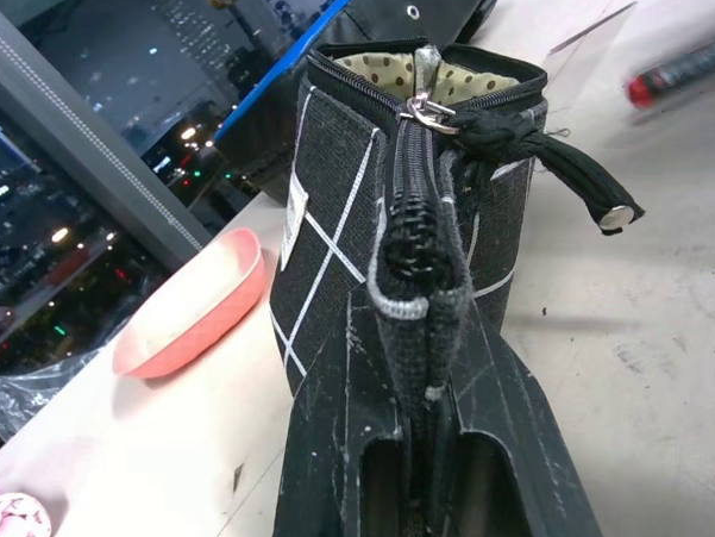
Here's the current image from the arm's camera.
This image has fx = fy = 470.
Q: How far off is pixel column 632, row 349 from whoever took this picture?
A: 6.0 in
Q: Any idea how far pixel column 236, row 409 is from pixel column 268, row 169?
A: 10.5 in
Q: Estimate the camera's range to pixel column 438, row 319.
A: 2.4 in
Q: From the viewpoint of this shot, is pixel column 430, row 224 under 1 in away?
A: no
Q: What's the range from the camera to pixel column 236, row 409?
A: 10.8 in
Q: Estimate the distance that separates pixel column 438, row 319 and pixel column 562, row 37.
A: 17.2 in
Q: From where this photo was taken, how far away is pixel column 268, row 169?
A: 18.4 in
